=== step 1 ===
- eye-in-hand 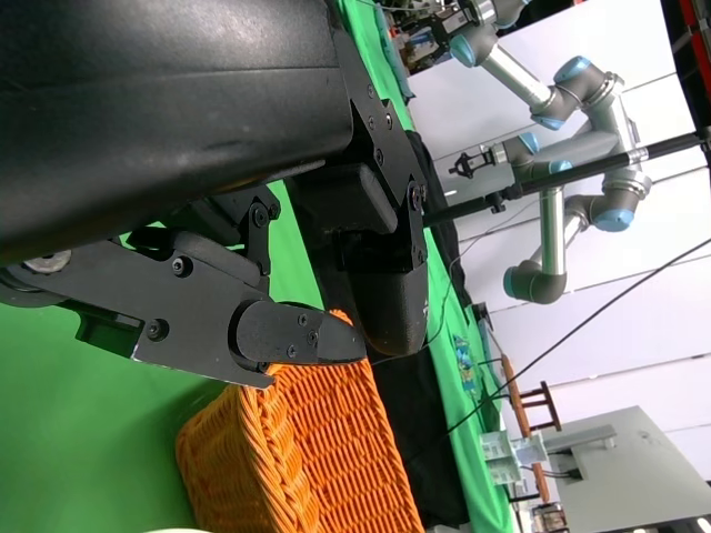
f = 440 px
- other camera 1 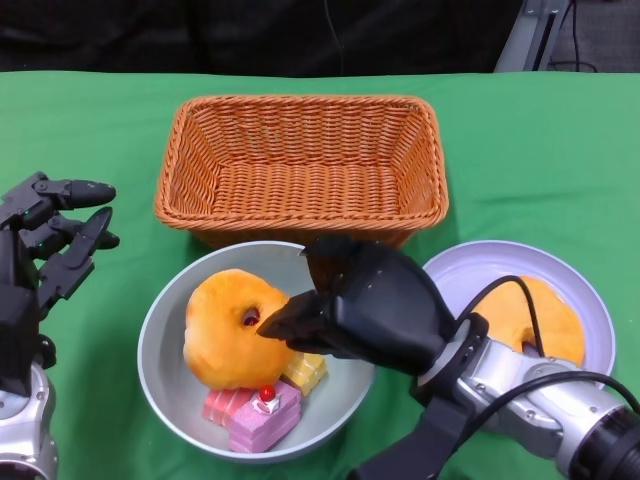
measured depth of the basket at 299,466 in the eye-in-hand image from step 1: 36.4 centimetres.
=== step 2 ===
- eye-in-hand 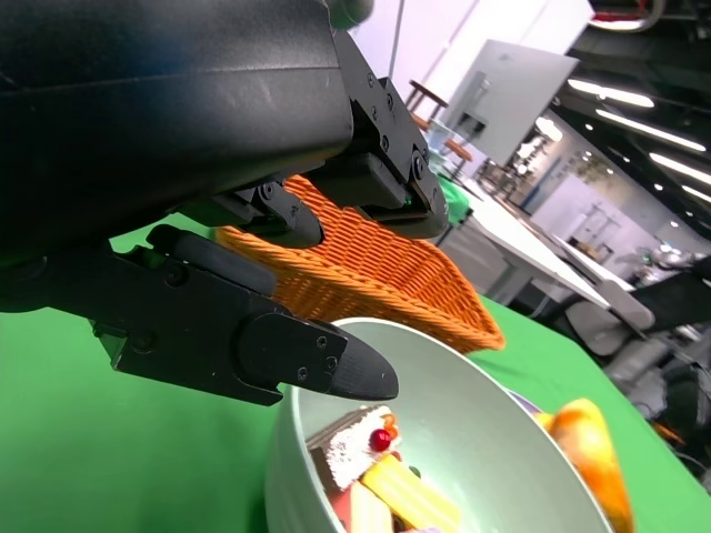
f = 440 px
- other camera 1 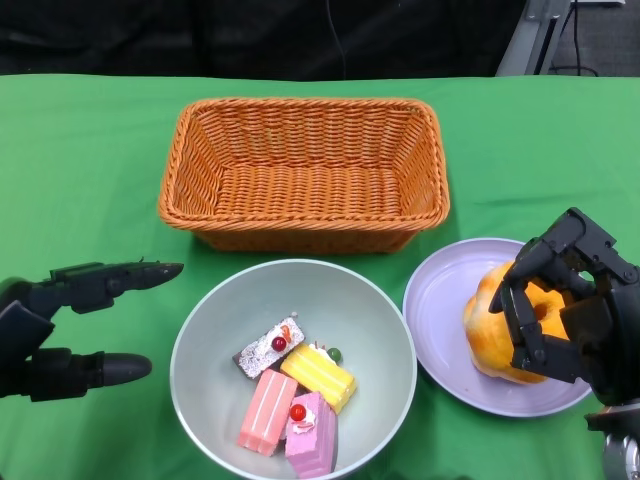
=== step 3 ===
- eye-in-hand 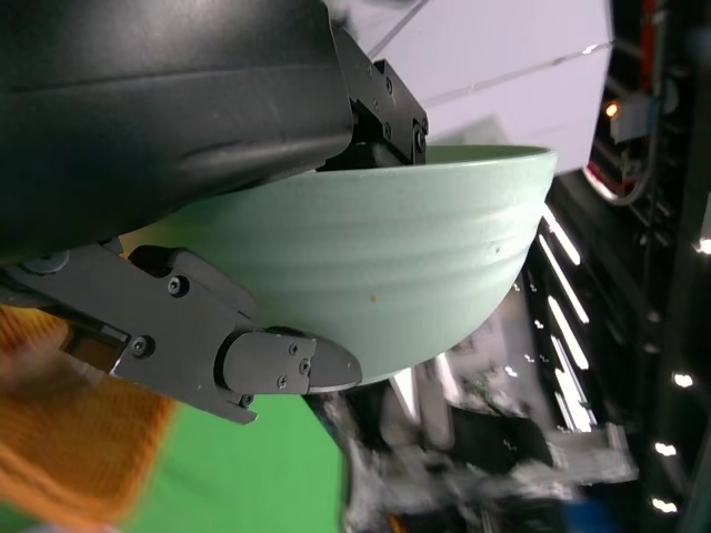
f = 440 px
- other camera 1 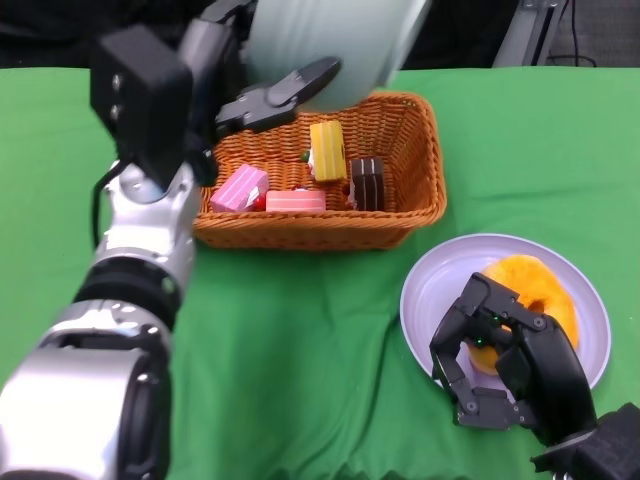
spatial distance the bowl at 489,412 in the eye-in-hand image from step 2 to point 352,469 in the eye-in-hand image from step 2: 12.6 centimetres.
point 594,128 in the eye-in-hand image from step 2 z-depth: 536.2 centimetres.
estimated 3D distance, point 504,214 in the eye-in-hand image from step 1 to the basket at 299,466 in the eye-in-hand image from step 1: 158.0 centimetres.
